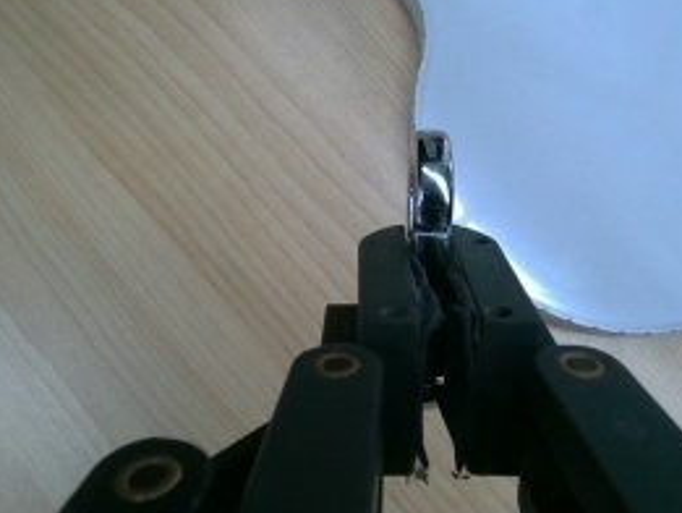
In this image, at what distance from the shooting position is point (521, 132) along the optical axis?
223 millimetres

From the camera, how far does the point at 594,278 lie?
0.691 ft

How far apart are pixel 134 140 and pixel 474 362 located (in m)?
0.202

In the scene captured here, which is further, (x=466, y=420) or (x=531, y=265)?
(x=531, y=265)

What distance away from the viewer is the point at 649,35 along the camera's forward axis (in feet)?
0.752

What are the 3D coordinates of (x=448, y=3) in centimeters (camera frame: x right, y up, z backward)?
(4.5, 10.6, -23.3)

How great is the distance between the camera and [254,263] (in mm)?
230

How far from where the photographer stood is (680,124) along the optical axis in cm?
22.2

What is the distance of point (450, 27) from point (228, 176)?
11.1 cm

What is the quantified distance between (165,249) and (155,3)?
110mm

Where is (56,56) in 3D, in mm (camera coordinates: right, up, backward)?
(-122, 86, -248)

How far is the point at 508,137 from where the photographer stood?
0.730 feet

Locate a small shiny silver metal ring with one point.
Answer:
(429, 184)

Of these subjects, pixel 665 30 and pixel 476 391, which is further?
pixel 665 30

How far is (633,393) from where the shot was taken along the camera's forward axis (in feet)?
0.217

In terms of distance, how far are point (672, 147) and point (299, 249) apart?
0.157 m

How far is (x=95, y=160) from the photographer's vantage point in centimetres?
23.9

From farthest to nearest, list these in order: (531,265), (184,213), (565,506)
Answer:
(184,213) → (531,265) → (565,506)
